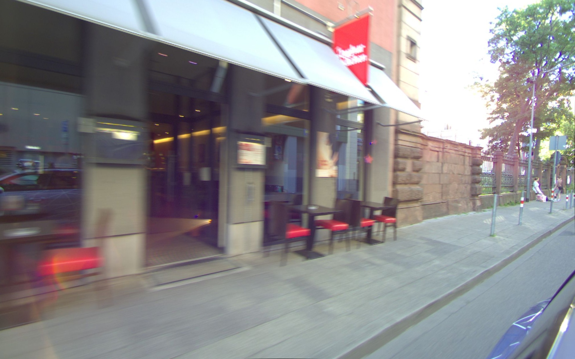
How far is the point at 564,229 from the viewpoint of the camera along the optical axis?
9.10 metres

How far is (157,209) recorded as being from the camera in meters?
7.42

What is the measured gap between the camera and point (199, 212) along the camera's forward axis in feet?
20.5

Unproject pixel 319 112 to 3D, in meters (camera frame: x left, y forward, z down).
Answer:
(-0.68, 5.59, -1.16)

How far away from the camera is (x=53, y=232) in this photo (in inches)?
144

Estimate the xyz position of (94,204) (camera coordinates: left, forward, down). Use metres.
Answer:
(2.09, 3.30, 0.30)

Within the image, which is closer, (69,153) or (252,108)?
(69,153)

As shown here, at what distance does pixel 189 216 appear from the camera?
603 cm

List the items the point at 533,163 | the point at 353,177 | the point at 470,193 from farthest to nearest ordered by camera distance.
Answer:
the point at 533,163 > the point at 470,193 > the point at 353,177

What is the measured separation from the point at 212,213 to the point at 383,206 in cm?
395

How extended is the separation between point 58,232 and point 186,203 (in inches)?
92.2

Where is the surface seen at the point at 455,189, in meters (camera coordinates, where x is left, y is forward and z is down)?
(-5.97, 10.37, 0.45)

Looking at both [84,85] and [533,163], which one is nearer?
[84,85]

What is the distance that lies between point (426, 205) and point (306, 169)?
4969mm

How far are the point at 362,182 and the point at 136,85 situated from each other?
5114mm

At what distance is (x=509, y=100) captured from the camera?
22977mm

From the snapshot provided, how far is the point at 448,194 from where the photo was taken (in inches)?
395

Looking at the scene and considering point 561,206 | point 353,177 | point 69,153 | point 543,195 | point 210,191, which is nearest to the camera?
point 69,153

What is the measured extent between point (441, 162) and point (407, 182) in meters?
2.34

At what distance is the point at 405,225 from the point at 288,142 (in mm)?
4172

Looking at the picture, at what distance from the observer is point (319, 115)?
558 centimetres

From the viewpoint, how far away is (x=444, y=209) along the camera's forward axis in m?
9.61

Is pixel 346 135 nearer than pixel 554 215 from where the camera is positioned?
Yes
